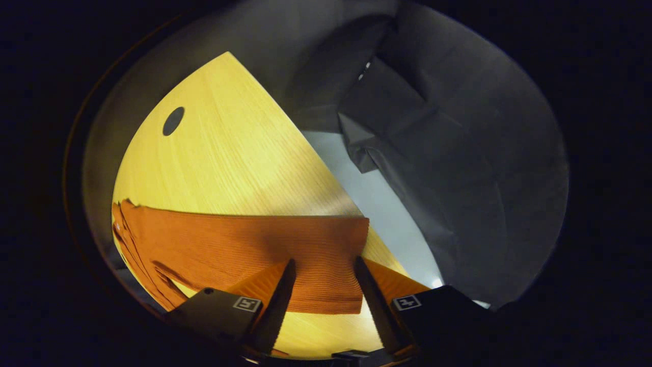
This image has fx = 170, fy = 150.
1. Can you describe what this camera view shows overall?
A rust-colored piece of ribbed fabric lies on a light wood surface with a dark oval spot on it. Two dark gripper fingers reach in from the bottom, and dark grey sheeting surrounds the work area. The edges of the round view are black.
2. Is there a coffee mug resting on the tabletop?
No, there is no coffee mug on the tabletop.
3. Find the distance between the table at pixel column 229, row 153 and the camera.
0.153 metres
4. Compute the depth of the point at column 279, row 125 in camera coordinates.
0.153 metres
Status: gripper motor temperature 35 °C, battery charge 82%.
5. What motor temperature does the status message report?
35 °C
6. Depth-wise, which is further back, the point at pixel column 244, row 239 or the point at column 365, row 100?
the point at column 365, row 100
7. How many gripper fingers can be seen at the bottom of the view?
Two
